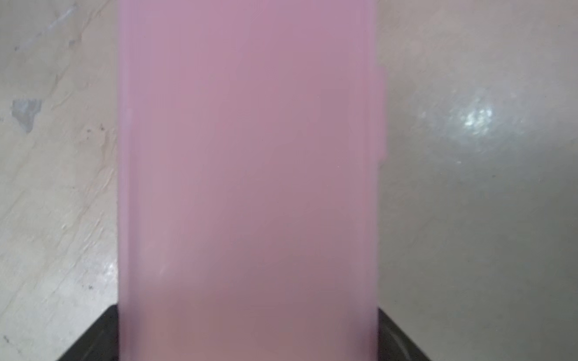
The spot at pixel (511,104) sits 166 millimeters from the camera.
The spot at pixel (108,112) has a depth from the camera of 142 millimeters.
The spot at pixel (515,212) appears at a camera distance of 165 millimeters.
In camera coordinates, the spot at pixel (527,209) has a depth of 165 millimeters.
